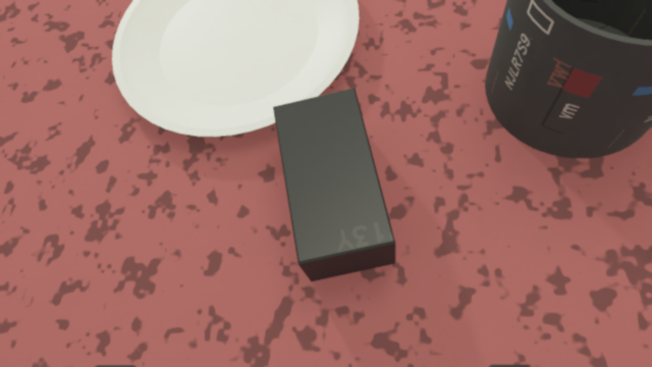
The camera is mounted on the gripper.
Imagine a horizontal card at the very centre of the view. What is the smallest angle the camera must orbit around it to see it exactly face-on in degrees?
26
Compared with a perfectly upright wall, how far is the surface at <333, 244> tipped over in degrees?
90
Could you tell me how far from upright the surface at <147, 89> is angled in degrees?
66
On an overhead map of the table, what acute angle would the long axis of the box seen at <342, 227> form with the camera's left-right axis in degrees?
79
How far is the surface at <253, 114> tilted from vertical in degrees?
66
